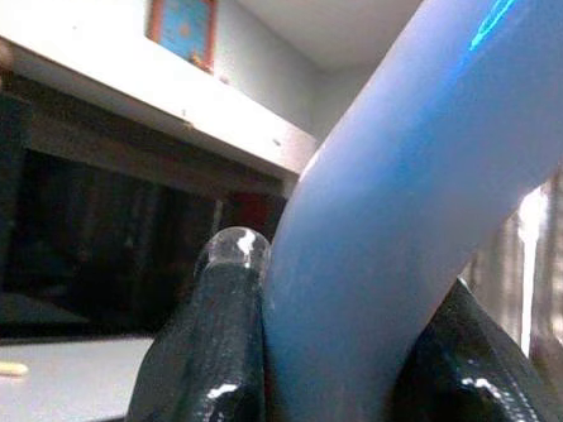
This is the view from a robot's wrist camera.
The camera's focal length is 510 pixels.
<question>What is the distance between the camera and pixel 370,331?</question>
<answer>2.5 inches</answer>
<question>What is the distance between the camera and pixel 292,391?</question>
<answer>2.6 inches</answer>
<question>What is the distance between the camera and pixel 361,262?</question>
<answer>2.4 inches</answer>
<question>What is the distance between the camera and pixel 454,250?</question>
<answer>2.4 inches</answer>
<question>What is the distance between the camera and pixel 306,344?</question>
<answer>2.5 inches</answer>
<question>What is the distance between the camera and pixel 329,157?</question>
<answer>2.4 inches</answer>
